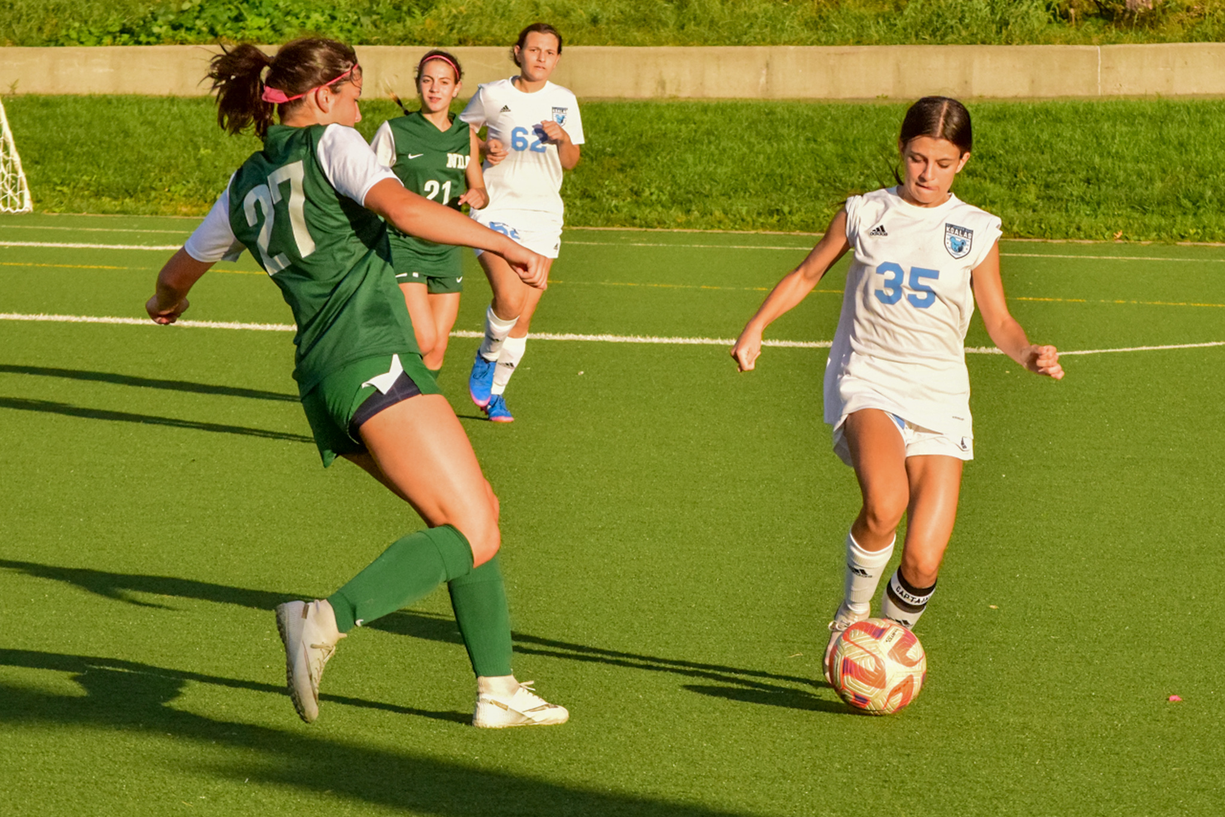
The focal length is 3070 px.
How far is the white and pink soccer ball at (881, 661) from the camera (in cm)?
907.8
